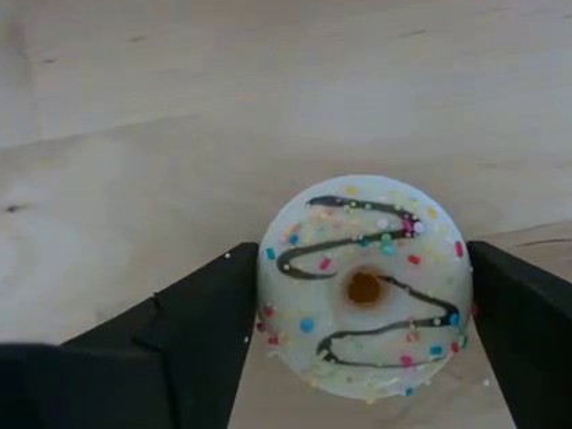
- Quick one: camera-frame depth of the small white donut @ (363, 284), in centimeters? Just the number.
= 9.0
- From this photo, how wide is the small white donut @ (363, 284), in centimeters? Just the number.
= 4.4
